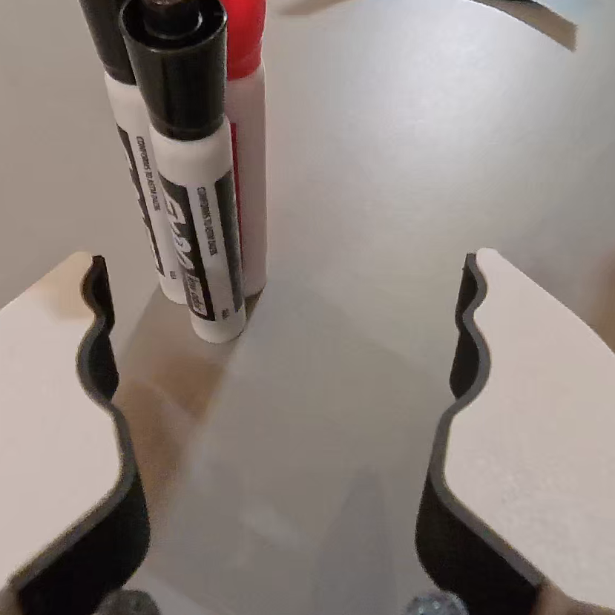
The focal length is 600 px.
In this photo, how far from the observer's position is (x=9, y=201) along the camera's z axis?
22.0 cm

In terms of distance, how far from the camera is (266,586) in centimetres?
16.6

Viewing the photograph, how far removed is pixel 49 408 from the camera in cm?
8.3

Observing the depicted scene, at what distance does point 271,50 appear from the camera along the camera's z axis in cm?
26.8

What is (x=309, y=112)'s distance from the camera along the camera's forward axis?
251 mm

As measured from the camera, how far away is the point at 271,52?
10.51 inches

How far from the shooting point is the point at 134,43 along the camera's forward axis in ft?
0.317

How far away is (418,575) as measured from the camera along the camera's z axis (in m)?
0.169
